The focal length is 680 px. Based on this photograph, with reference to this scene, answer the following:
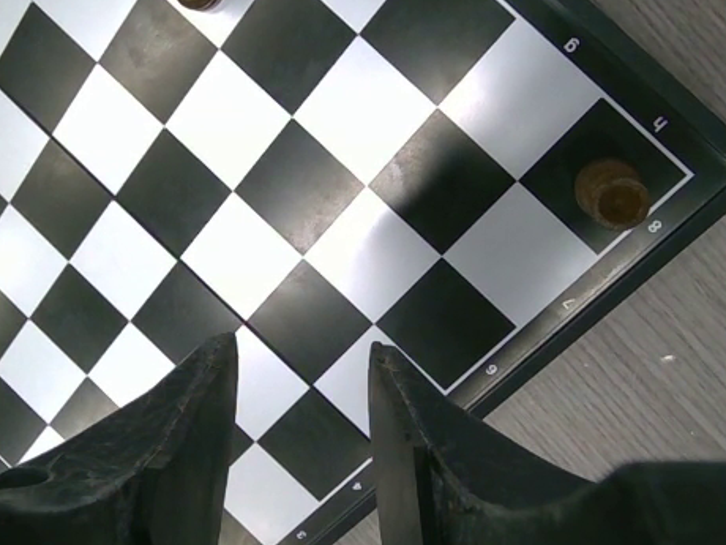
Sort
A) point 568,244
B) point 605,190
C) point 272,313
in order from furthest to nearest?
point 272,313, point 568,244, point 605,190

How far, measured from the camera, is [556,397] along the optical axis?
233 millimetres

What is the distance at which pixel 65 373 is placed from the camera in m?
0.256

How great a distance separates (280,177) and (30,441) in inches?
6.16

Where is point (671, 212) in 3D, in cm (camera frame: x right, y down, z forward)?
(8.5, -1.7, 19.6)

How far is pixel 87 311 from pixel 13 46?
97 millimetres

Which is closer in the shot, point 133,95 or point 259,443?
point 133,95

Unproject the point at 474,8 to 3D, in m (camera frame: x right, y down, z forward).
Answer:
(0.031, -0.074, 0.194)

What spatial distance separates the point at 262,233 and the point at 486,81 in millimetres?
84

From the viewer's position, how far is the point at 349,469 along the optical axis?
0.783 feet

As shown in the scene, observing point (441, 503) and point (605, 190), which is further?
point (605, 190)

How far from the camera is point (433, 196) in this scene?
20.9cm

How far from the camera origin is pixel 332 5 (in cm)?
20.2

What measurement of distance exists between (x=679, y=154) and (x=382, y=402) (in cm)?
12.7

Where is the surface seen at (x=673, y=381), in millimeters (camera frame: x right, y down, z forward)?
(98, 35, 223)

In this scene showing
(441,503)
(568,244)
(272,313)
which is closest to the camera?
(441,503)

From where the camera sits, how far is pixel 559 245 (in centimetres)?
20.5

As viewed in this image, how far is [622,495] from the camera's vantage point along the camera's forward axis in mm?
35

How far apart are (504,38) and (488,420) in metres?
0.125

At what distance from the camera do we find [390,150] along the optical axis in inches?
8.20

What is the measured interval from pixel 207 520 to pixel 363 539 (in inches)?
6.68

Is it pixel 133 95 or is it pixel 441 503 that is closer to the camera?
pixel 441 503

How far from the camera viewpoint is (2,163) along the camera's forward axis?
0.240m
